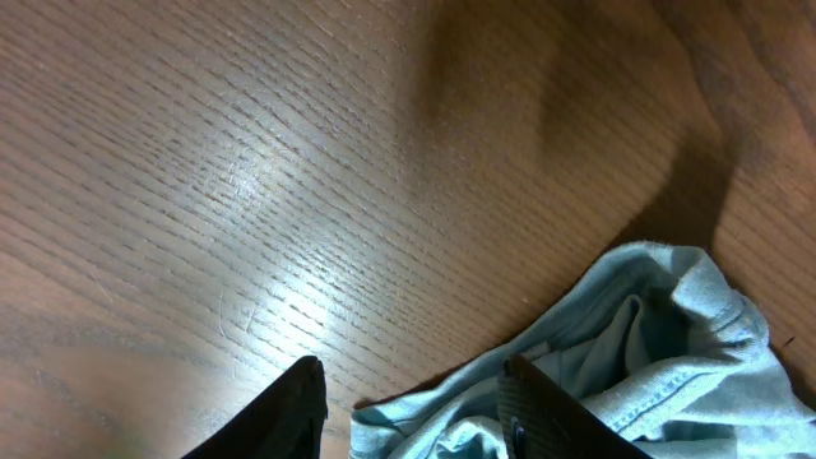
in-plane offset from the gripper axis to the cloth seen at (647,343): 0.088 meters to the right; 0.032 meters down.
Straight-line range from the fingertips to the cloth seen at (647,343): 0.105 meters.
